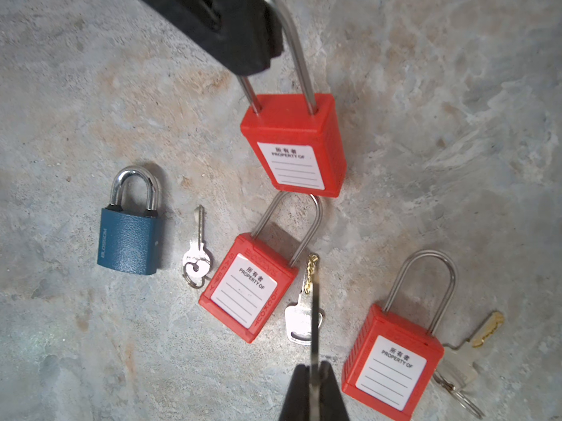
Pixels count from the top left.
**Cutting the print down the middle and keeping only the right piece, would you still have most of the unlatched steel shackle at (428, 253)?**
Yes

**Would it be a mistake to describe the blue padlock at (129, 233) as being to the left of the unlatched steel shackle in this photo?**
No

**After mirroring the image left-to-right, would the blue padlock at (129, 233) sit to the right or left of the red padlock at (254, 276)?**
Right

